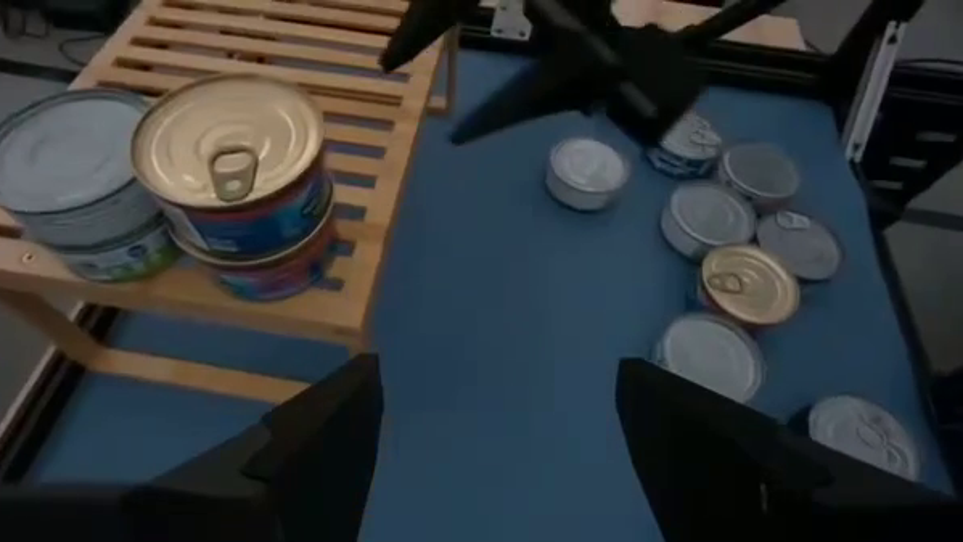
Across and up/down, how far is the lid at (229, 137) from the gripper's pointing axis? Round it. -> The gripper should go 11 centimeters left and 4 centimeters up.
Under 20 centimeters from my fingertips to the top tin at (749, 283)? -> no
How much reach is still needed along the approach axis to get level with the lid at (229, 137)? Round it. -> 15 centimeters or so.
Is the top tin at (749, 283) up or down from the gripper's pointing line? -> Move the gripper down.
